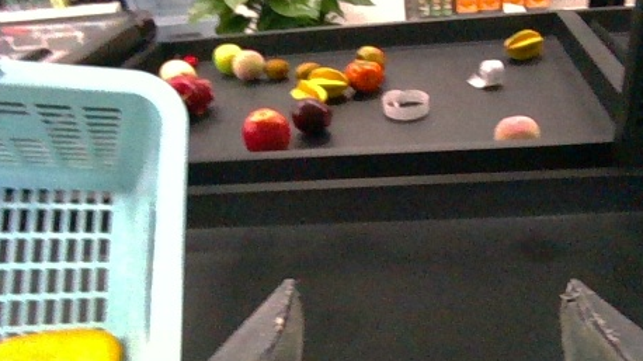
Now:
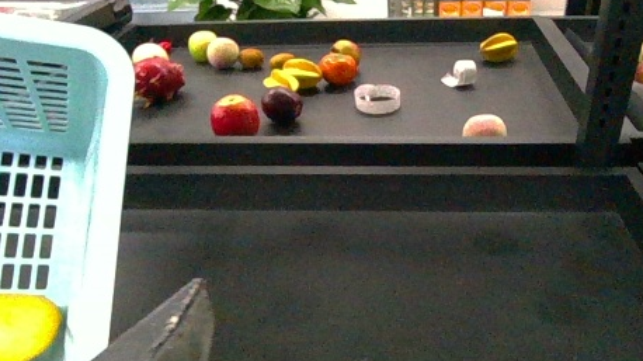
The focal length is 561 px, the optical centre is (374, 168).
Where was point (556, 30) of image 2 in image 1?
[582, 23]
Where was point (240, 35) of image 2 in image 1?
[264, 47]
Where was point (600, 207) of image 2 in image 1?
[641, 206]
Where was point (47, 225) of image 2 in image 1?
[101, 259]
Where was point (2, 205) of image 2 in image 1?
[57, 242]
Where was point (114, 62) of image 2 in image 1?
[166, 103]
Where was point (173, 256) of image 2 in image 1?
[217, 275]
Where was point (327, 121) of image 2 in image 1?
[358, 130]
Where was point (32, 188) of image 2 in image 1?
[85, 224]
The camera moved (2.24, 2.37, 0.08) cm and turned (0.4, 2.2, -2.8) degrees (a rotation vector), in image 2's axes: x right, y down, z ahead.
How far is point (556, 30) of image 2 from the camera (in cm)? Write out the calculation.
Match in image 1: (582, 23)
Lens distortion: small
Corrected for the turn = (582, 23) rotated by (-0.4, -2.2, 2.8) degrees = (564, 39)
Disparity in y = 39 - 30 = 9 px, too small to triangulate
Estimated depth: about 145.4 cm
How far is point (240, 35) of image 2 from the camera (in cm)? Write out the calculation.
Match in image 1: (264, 47)
Lens distortion: small
Corrected for the turn = (264, 47) rotated by (-0.4, -2.2, 2.8) degrees = (248, 44)
Disparity in y = 44 - 35 = 9 px, too small to triangulate
Estimated depth: about 160.1 cm
